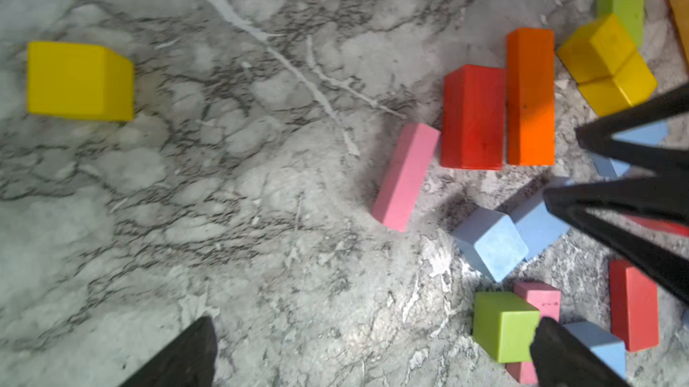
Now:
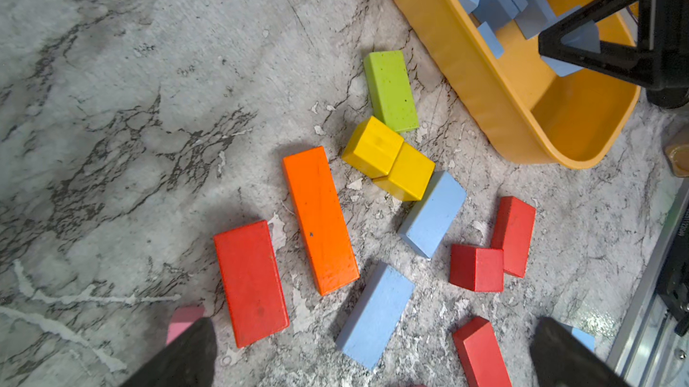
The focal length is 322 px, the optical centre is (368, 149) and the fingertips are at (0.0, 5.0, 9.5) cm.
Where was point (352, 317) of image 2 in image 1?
[530, 202]
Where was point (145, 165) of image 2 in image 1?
out of view
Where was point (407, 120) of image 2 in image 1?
[635, 34]
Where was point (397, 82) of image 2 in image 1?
out of view
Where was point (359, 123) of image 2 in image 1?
[580, 25]
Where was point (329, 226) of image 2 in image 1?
[542, 105]
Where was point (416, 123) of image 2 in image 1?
[641, 41]
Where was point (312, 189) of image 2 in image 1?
[534, 67]
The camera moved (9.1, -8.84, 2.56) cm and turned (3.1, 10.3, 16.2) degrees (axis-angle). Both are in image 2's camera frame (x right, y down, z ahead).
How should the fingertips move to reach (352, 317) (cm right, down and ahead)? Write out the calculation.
Match in image 1: (530, 202)
Lens distortion: small
Corrected for the turn = (530, 202) rotated by (-3.1, -10.3, -16.2) degrees = (474, 179)
Parallax in y = 179 - 317 = -138 px
Pixels from centre = 179 - 149 = 30 px
Depth = (focal length × move down - pixels from centre × move ahead) / parallax = (322 × (-8.84) - 30 × 2.56) / (-138) = (-2846.48 - 76.8) / (-138) = -2923.28 / (-138) = 21.2 cm
Right of the camera ≈ -1.0 cm
Down from the camera ≈ 10.4 cm
From the fingertips = (right, down, depth) - fingertips = (-1.0, 10.4, 21.2) - (0.0, 5.0, 9.5) = (-1.0, 5.4, 11.7) cm
If I closed now, would that point be between the fingertips? no
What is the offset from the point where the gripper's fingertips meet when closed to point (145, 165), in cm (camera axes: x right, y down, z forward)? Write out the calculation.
Match in image 1: out of view, so can't triangulate
Estimated depth ≈ 18.6 cm
Right of the camera = (x - centre x) × depth / focal length = (145 - 368) × 18.6 / 322 = -12.9 cm
Down from the camera = (y - centre y) × depth / focal length = (165 - 149) × 18.6 / 322 = 0.9 cm
From the fingertips = (right, down, depth) - fingertips = (-12.9, 0.9, 18.6) - (0.0, 5.0, 9.5) = (-12.9, -4.1, 9.1) cm
If I closed now, would that point be between the fingertips? no
